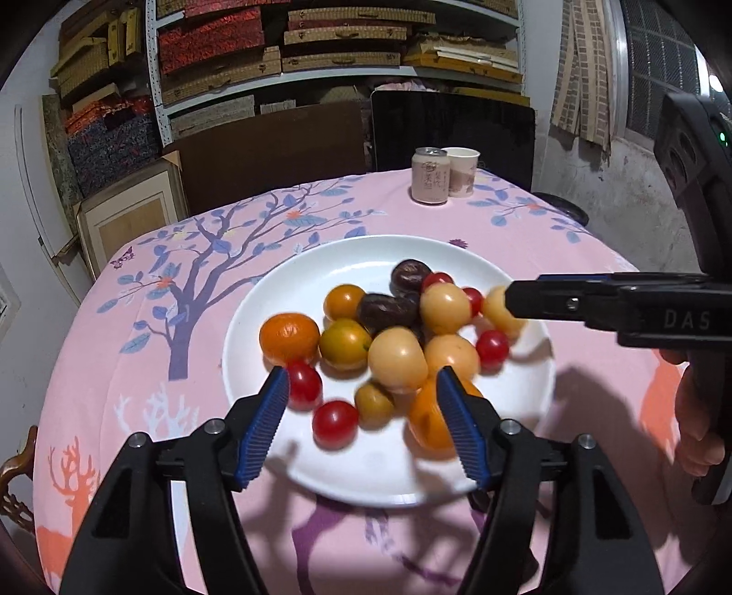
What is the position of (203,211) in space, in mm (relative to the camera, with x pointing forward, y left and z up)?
(1068, 706, 402)

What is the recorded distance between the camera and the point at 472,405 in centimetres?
8.6

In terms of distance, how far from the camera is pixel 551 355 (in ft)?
0.564

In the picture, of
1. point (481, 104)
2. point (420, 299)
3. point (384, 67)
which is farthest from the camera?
point (481, 104)

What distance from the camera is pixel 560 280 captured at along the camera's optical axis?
108 millimetres

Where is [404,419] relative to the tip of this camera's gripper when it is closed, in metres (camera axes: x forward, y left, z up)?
(0.048, -0.030, -0.045)

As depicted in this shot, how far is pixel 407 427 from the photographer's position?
174mm

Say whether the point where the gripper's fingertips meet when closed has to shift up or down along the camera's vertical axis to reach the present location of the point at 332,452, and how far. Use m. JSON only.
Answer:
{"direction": "down", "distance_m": 0.061}

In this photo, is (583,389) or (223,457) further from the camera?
(583,389)

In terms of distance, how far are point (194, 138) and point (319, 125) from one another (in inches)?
21.93

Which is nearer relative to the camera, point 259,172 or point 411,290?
point 411,290

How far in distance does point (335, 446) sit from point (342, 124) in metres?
1.267

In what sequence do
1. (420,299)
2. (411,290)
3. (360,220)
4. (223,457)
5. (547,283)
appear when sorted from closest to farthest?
(223,457), (547,283), (420,299), (411,290), (360,220)

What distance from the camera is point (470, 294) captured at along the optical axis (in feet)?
0.756

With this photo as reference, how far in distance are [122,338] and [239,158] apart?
104.4cm

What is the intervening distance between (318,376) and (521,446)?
141 millimetres

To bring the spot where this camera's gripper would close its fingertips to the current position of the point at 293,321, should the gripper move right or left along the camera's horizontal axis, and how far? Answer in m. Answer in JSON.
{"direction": "left", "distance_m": 0.049}

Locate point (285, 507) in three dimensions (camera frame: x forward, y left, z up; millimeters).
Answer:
(139, 48, -130)

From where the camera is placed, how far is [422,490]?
0.398 ft

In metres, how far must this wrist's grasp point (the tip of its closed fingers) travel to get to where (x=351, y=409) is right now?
0.043

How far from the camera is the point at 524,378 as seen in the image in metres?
0.183

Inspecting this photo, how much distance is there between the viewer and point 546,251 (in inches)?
13.03

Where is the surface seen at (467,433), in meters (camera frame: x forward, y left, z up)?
(0.078, -0.034, -0.042)

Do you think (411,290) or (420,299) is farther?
(411,290)

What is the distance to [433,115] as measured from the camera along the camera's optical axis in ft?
3.409

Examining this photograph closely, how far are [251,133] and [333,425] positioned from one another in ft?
4.033

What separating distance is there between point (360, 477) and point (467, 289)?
0.173 m
